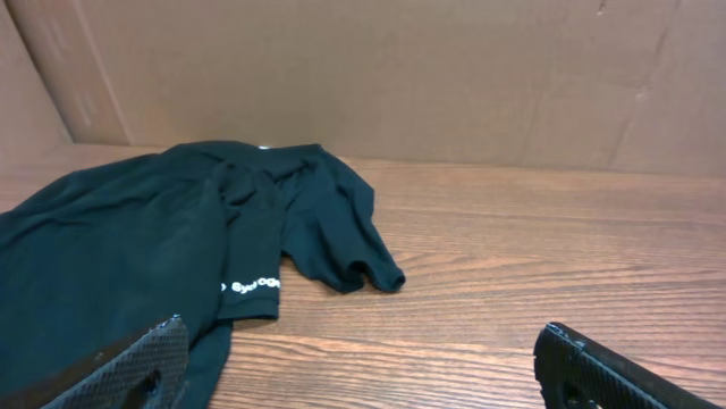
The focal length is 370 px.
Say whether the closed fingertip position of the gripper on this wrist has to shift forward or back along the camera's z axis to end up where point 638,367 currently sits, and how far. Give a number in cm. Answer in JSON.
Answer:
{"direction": "back", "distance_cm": 2.7}

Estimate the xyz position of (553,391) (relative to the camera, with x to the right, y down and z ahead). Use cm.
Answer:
(4.5, 4.5, 8.8)

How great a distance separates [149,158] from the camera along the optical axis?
0.530 metres

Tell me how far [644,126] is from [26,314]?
784mm

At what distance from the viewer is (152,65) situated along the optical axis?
55.5 centimetres

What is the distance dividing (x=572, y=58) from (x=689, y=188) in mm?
280

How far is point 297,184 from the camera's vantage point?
49.2 cm

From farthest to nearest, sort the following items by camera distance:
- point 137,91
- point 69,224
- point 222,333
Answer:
point 137,91
point 69,224
point 222,333

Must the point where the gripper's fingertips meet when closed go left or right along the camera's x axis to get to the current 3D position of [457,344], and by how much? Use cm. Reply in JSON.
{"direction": "right", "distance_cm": 7.7}

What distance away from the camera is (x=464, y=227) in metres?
0.449

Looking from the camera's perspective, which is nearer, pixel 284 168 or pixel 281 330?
pixel 281 330

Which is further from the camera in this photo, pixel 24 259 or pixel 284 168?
pixel 284 168

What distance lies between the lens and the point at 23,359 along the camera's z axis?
248 millimetres

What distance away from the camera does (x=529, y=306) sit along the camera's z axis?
1.110 feet

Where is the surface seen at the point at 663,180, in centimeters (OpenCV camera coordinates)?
(48.1, -4.1, 58.7)

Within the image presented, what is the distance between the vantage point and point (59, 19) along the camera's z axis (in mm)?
527

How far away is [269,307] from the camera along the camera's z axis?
1.017 ft

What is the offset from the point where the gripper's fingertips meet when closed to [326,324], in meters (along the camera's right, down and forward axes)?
(-0.032, 0.067, 0.216)

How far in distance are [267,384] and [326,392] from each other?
0.141ft

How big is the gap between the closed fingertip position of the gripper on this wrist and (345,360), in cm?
20.6

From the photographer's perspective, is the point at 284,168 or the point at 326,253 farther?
the point at 284,168

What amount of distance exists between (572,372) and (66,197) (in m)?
0.520

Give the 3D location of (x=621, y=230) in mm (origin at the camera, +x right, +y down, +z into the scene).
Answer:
(320, 30, 456)

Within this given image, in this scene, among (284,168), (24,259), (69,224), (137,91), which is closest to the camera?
(24,259)

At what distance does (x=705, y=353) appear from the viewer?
0.979 ft

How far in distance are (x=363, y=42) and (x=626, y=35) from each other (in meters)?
0.362

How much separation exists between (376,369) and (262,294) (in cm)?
11.5
